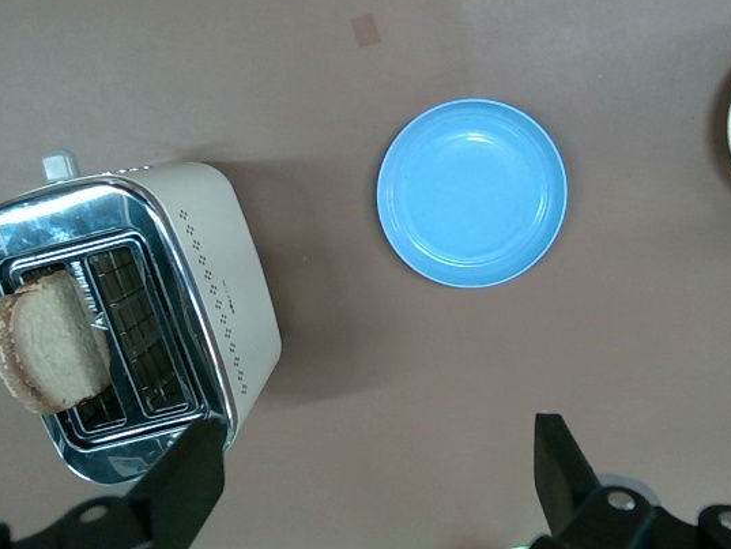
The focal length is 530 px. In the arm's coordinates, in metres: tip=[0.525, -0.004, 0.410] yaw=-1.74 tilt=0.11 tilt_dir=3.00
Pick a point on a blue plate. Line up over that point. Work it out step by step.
Blue plate: pixel (473, 187)
Spot straight below the gripper: (404, 209)
Gap right in the picture ≈ 0.074 m
Gap up in the picture ≈ 0.022 m
Picture right, in the arm's axes = (cos(yaw), sin(yaw)) = (cos(-1.74), sin(-1.74)) = (-0.168, -0.986)
Picture up, in the arm's axes = (-sin(yaw), cos(yaw)) = (0.986, -0.168)
Move = gap right × picture right + gap up × picture up = 0.074 × (-0.168, -0.986) + 0.022 × (0.986, -0.168) = (0.009, -0.077) m
Target = tip + move = (0.525, -0.004) + (0.009, -0.077) = (0.534, -0.081) m
Distance to move = √(0.009² + (-0.077)²) = 0.078 m
Already lined up (within 0.02 m)? 0.078 ≥ 0.02, so no
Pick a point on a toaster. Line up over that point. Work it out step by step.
Toaster: pixel (155, 243)
Spot straight below the gripper: (404, 209)
Gap right in the picture ≈ -0.183 m
Gap up in the picture ≈ 0.007 m (measured parallel to the ground, though from here the point appears below the landing spot)
Picture right, in the arm's axes = (cos(yaw), sin(yaw)) = (cos(-1.74), sin(-1.74)) = (-0.168, -0.986)
Picture up, in the arm's axes = (-sin(yaw), cos(yaw)) = (0.986, -0.168)
Move = gap right × picture right + gap up × picture up = -0.183 × (-0.168, -0.986) + 0.007 × (0.986, -0.168) = (0.038, 0.179) m
Target = tip + move = (0.525, -0.004) + (0.038, 0.179) = (0.563, 0.175) m
Distance to move = √(0.038² + 0.179²) = 0.183 m
Already lined up (within 0.02 m)? 0.183 ≥ 0.02, so no
